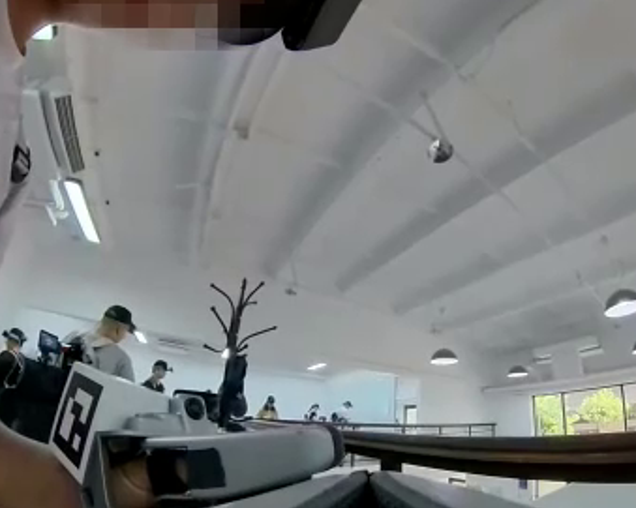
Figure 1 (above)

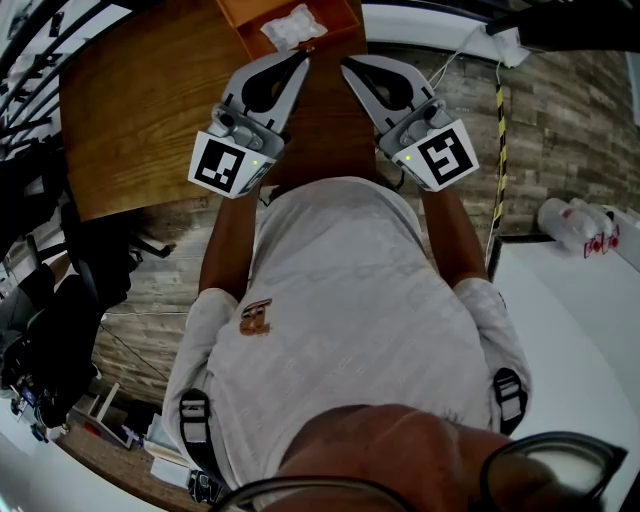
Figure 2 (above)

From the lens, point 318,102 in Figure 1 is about 3.13 m away.
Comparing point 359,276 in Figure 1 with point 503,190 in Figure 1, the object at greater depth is point 359,276 in Figure 1.
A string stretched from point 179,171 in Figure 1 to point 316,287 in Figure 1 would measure 3.47 m.
